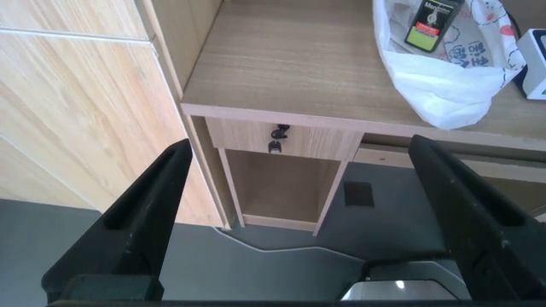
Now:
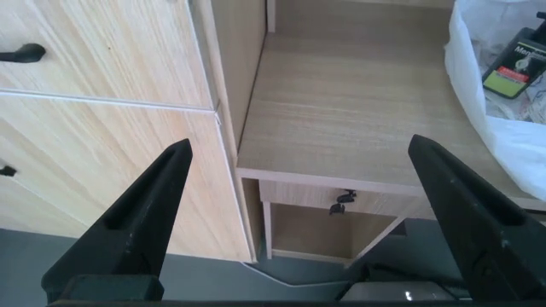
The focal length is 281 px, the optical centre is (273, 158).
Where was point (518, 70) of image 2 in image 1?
[430, 24]
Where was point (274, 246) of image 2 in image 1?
[244, 211]
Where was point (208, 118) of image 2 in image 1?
[147, 50]
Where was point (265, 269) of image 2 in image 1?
[239, 236]
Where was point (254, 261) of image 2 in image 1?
[227, 227]
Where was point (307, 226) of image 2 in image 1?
[277, 193]
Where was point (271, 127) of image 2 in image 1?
[215, 73]
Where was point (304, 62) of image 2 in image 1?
[253, 24]
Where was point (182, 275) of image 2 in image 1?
hidden
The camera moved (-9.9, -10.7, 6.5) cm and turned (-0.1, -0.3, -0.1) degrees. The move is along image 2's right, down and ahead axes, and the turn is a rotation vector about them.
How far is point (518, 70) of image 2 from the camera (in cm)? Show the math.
Match in image 1: (430, 24)
Lens distortion: small
With the camera's turn undone = (430, 24) rotated by (0.1, 0.3, 0.1) degrees = (432, 23)
Shift in x = 432 - 518 = -86 px
Pixels from centre = 432 - 273 = 159 px
Depth = (focal length · move right - pixels from centre · move ahead) / shift = (281 · (-9.9) - 159 · 6.5) / (-86) = (-2781.9 - 1033.5) / (-86) = -3815.4 / (-86) = 44.4 cm
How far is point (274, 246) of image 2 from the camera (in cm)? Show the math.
Match in image 1: (244, 211)
Lens distortion: small
With the camera's turn undone = (244, 211) rotated by (0.1, 0.3, 0.1) degrees = (245, 210)
Shift in y = 210 - 246 = -36 px
Pixels from centre = 210 - 158 = 52 px
Depth = (focal length · move down - pixels from centre · move ahead) / shift = (281 · (-10.7) - 52 · 6.5) / (-36) = (-3006.7 - 338) / (-36) = -3344.7 / (-36) = 92.9 cm
